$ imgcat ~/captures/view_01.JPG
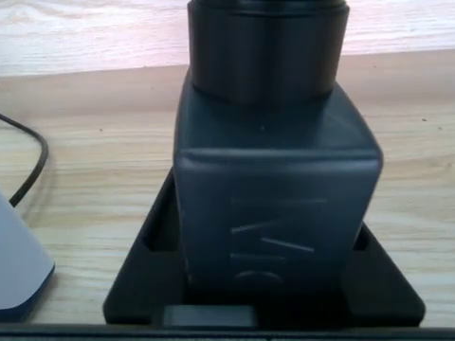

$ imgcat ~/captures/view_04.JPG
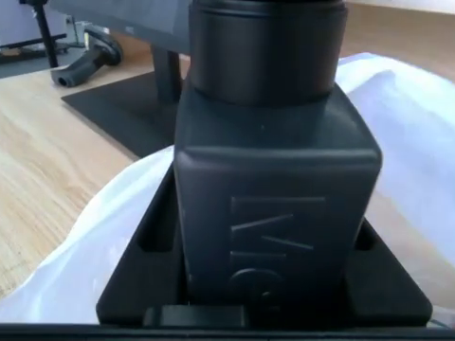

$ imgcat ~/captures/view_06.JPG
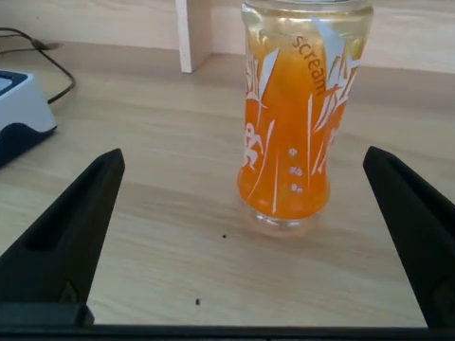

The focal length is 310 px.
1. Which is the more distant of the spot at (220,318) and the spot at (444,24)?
spot at (444,24)
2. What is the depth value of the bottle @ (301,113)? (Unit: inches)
6.8
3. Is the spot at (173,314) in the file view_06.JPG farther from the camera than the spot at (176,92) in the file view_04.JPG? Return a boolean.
False
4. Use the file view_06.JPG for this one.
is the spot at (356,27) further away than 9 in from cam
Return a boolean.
False
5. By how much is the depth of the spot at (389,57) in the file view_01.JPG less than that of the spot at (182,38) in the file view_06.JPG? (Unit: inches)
4.2
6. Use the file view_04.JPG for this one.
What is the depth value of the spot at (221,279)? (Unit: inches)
2.7
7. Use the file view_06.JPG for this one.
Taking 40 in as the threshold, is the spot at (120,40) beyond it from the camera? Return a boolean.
False
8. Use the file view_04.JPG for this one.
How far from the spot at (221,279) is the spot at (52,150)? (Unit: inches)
14.3
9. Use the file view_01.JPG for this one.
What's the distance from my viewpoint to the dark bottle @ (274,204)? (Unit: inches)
2.2
